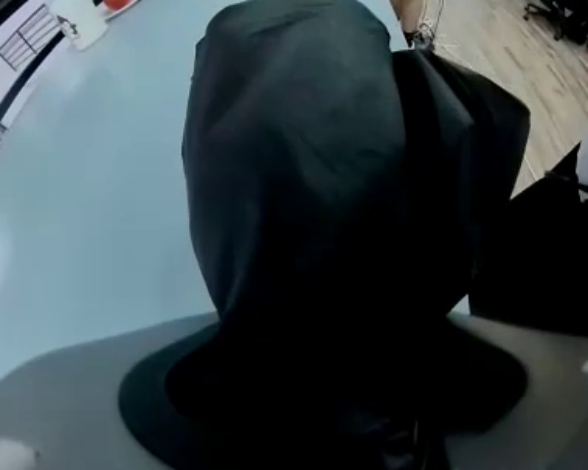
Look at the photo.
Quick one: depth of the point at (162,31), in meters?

Approx. 0.232 meters

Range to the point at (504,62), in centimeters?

Approx. 106.7 centimeters

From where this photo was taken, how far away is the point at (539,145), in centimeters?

Approx. 95.2 centimeters

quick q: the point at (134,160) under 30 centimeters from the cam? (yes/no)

Yes

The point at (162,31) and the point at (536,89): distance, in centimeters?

Approx. 231.4 centimeters

